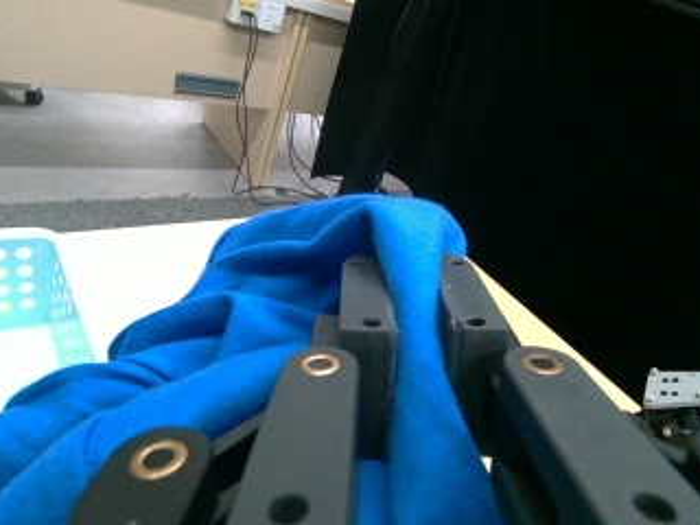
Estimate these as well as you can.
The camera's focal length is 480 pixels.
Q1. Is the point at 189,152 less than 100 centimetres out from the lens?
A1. Nope.

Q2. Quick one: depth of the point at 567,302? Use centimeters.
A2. Approx. 127 centimetres.

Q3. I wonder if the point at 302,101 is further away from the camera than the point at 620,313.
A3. Yep.

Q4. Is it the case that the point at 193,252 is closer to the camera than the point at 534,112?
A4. Yep.

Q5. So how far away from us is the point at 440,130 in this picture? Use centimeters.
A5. Approx. 160 centimetres.

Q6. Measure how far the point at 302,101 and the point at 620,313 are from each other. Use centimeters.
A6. Approx. 125 centimetres.

